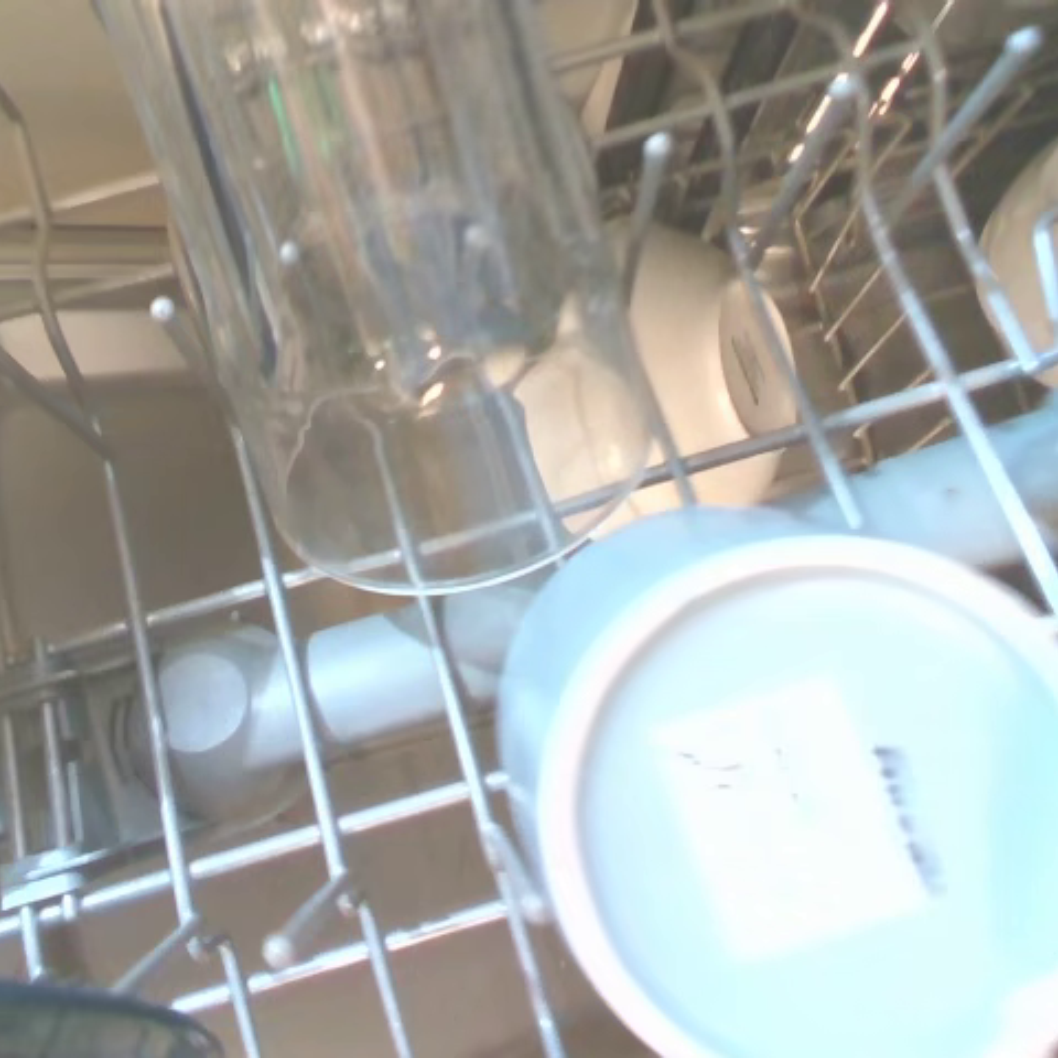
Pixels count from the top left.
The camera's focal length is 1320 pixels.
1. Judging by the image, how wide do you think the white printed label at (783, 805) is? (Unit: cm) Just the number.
2.6
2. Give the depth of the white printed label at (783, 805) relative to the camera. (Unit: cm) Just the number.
17.6
